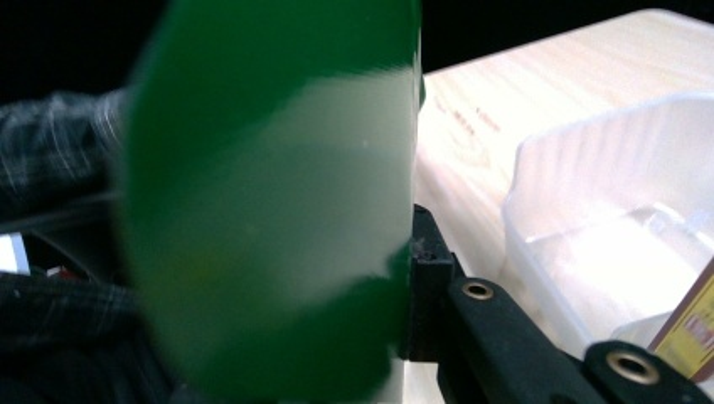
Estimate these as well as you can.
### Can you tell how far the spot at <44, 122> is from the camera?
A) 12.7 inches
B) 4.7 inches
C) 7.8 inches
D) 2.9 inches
A)

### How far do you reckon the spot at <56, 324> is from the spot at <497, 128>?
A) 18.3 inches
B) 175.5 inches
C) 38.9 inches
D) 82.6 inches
A)

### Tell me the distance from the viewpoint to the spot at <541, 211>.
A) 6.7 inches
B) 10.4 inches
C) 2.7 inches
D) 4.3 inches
B)

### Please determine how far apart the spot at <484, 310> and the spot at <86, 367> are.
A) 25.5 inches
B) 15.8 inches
B)

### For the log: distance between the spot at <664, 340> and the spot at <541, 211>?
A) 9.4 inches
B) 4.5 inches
B)

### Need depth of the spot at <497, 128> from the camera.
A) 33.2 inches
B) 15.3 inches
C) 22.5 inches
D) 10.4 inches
B)

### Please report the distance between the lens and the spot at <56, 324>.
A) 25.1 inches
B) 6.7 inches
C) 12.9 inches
C)

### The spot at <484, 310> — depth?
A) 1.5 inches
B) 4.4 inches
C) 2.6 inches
C)

